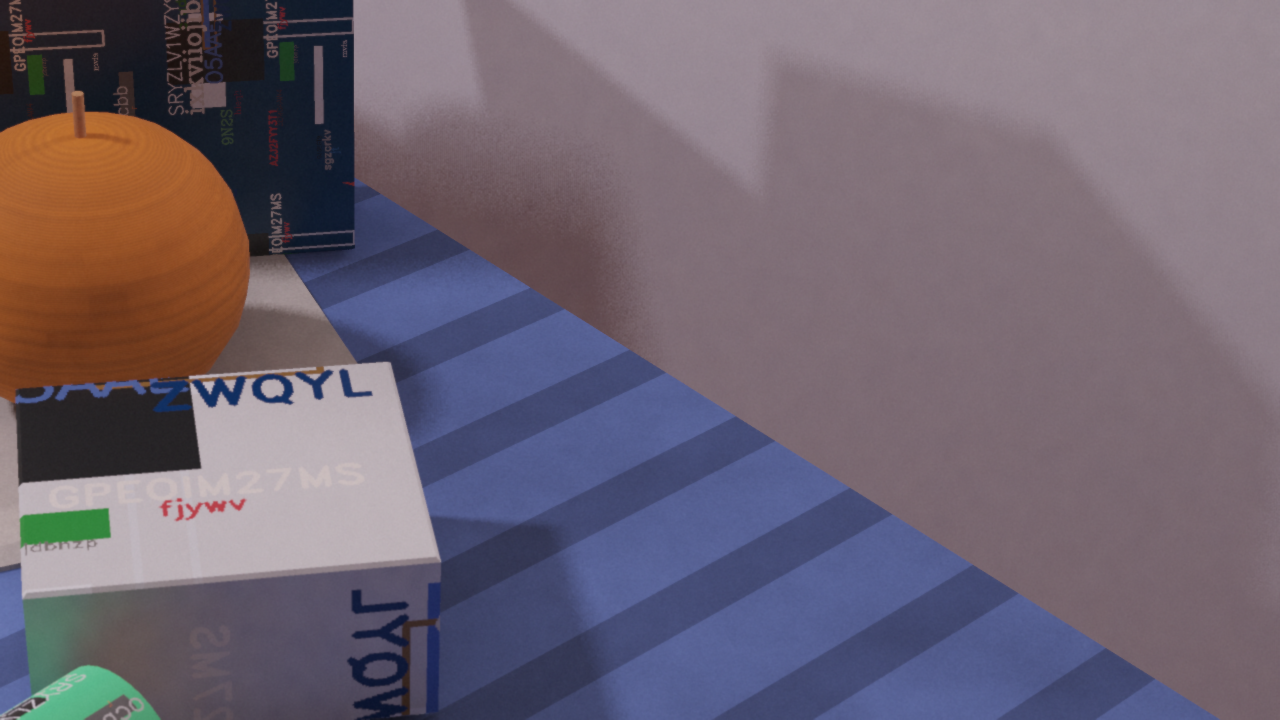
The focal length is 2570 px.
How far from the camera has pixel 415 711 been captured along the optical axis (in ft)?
1.648

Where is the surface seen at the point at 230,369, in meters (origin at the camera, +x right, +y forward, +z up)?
(-0.096, 0.602, -0.002)

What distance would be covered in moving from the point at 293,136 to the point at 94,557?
0.582 ft

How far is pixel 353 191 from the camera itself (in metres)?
0.641

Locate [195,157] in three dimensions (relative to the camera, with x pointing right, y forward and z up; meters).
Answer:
(-0.098, 0.569, 0.045)

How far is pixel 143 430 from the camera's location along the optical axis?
1.681 feet

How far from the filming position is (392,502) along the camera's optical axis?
49.7 cm

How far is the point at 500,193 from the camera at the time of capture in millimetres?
1148

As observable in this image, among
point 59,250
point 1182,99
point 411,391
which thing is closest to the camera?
point 59,250

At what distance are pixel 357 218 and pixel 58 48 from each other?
3.83 inches

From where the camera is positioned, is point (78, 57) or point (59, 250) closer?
point (59, 250)

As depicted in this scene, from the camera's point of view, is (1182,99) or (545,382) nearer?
(545,382)

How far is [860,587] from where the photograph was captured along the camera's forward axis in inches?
21.57

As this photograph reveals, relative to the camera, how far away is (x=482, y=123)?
3.741 ft

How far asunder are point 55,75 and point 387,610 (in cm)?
18.7

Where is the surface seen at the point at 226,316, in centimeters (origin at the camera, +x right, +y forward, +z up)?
(-9.1, 56.6, 1.0)

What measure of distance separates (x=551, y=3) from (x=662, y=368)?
16.2 cm

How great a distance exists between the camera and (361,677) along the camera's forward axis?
0.495m

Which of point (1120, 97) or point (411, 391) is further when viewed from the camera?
point (1120, 97)

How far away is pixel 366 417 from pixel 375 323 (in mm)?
106

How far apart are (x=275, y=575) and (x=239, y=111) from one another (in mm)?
178

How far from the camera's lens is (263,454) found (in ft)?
1.667

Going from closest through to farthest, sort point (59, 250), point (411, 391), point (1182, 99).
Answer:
point (59, 250) < point (411, 391) < point (1182, 99)
